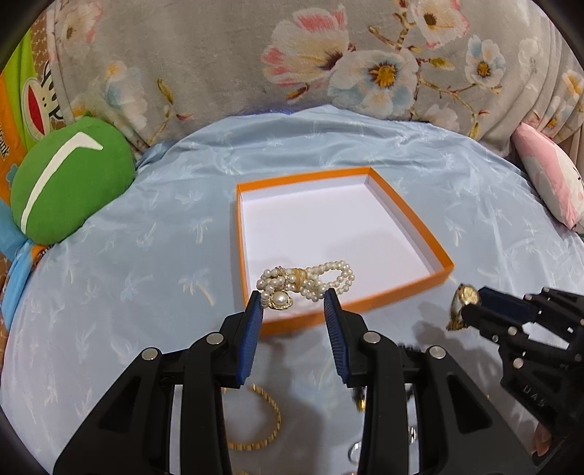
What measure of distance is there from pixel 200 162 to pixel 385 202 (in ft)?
1.10

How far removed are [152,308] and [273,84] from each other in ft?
1.49

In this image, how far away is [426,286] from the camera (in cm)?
19.4

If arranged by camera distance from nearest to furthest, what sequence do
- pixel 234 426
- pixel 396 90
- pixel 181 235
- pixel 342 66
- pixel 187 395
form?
pixel 187 395, pixel 234 426, pixel 181 235, pixel 342 66, pixel 396 90

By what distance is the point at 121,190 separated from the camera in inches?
14.94

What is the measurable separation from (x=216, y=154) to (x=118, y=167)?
24.1cm

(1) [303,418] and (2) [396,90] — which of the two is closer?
(1) [303,418]

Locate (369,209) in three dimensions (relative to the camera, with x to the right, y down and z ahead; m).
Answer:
(0.107, -0.039, 0.298)

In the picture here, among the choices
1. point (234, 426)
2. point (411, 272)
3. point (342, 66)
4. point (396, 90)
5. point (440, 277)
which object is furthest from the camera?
point (396, 90)

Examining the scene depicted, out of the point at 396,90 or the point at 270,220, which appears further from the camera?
the point at 396,90

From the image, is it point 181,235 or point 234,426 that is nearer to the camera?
point 234,426

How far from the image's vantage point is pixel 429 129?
0.44m

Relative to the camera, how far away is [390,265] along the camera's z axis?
23.0cm

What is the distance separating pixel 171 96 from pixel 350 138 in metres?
0.39

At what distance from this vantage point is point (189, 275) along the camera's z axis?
0.758 ft

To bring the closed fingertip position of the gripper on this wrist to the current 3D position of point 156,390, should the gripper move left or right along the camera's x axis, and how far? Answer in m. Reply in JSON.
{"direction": "left", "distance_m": 0.040}

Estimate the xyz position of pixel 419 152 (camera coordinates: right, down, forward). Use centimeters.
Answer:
(26.0, -17.3, 38.4)

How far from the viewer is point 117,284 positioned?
217 mm

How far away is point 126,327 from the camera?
178 millimetres

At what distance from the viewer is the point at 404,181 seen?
1.138ft

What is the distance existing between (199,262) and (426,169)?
1.396 ft

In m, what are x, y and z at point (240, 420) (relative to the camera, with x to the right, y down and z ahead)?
(-0.039, 0.139, 0.126)

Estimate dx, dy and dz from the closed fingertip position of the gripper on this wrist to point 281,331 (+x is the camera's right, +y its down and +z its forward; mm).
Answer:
(-9, 44, 48)

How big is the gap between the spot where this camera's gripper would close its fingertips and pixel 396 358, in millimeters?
80

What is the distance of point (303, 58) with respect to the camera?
34.4 cm

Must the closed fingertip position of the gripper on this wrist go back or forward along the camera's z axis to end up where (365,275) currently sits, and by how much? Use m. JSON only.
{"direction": "forward", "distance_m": 0.093}

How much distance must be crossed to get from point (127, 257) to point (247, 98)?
391 mm
